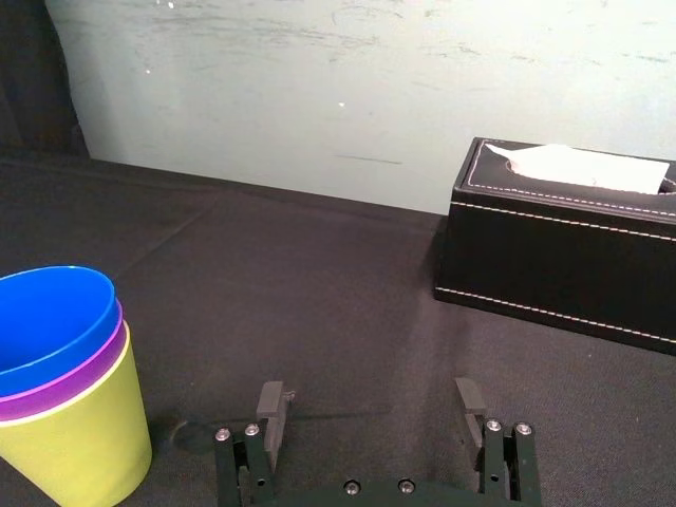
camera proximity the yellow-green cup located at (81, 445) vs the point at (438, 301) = yellow-green cup located at (81, 445)
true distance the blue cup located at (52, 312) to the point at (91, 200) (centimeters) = 34.7
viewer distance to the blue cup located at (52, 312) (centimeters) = 18.3
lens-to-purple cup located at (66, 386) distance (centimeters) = 14.4
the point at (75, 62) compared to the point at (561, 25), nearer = point at (561, 25)
